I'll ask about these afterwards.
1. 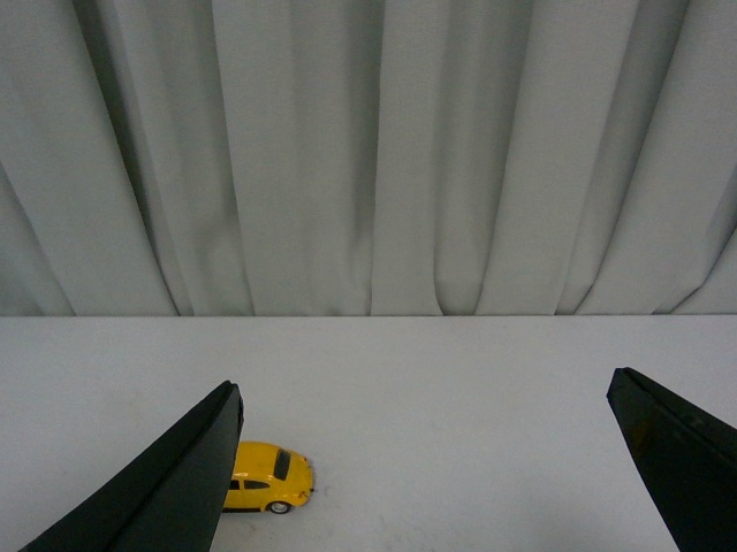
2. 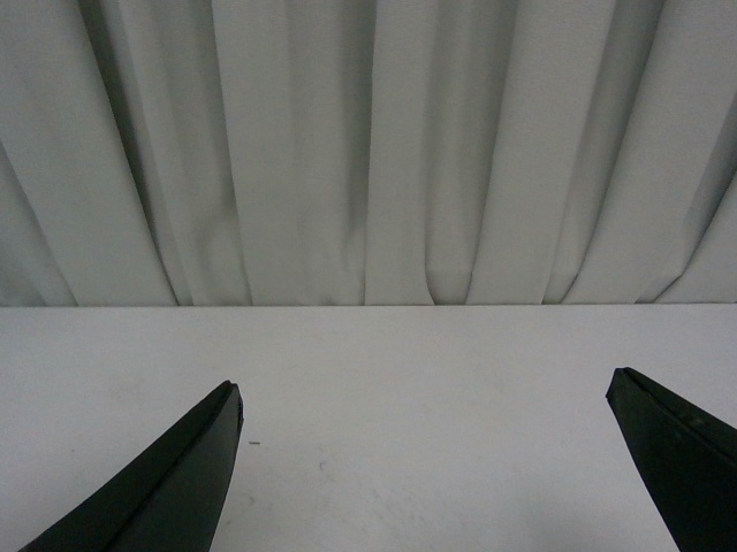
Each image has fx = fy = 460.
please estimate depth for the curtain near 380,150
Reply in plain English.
Roughly 421 millimetres from the viewpoint.
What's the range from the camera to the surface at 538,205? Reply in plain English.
That's 451 millimetres.
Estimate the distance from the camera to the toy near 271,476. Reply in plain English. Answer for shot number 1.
Roughly 330 millimetres.
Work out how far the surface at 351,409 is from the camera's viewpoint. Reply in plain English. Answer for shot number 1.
The camera is 440 millimetres from the surface at 351,409.
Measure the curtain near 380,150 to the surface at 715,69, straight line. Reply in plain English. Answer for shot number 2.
~284 millimetres
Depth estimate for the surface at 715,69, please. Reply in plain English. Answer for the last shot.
Roughly 375 millimetres.
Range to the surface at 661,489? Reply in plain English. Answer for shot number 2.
Somewhere near 85 millimetres.
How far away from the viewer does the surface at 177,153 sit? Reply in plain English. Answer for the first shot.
I'd estimate 446 millimetres.
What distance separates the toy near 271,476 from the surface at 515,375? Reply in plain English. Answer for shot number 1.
Roughly 271 millimetres in a straight line.
